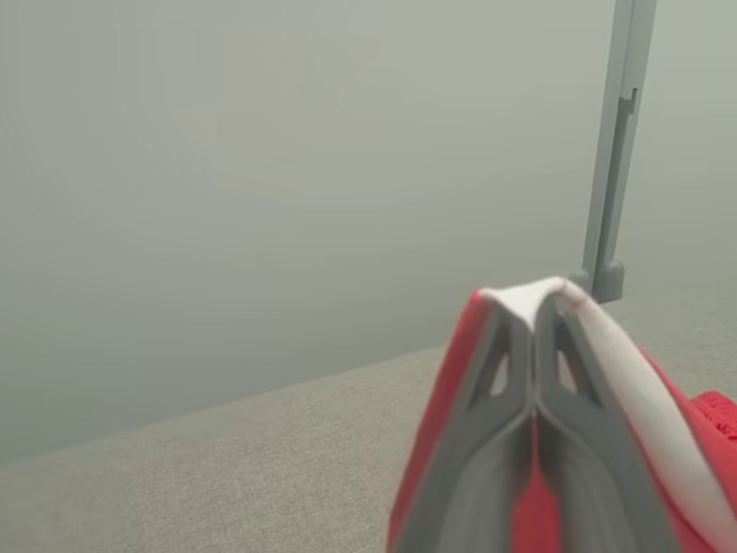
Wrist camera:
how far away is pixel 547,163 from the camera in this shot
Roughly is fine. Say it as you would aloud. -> seventy-seven centimetres
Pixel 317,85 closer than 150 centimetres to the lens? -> yes
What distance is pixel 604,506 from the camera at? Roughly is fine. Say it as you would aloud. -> seven centimetres
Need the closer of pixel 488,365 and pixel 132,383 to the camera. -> pixel 488,365
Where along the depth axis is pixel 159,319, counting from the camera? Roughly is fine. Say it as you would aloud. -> seventy centimetres
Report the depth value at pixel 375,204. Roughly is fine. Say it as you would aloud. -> seventy-one centimetres
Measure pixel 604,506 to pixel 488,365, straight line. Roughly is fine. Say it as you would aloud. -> three centimetres
